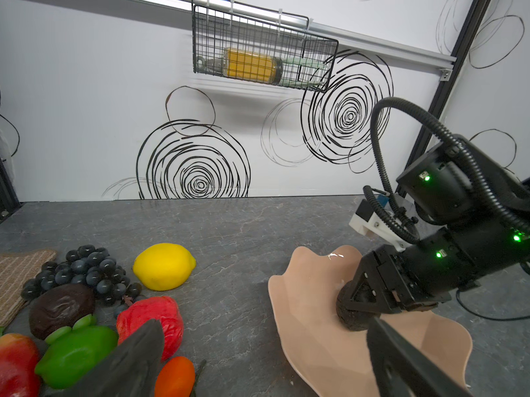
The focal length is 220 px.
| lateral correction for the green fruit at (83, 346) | left |
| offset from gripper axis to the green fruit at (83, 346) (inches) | 8 to the left, then 6 down |
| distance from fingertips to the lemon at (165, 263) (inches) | 11 |
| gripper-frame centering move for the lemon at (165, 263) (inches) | 6 to the left, then 6 down |
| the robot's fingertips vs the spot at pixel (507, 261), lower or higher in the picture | lower |
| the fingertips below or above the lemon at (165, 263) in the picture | below |
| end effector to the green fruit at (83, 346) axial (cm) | 9 |
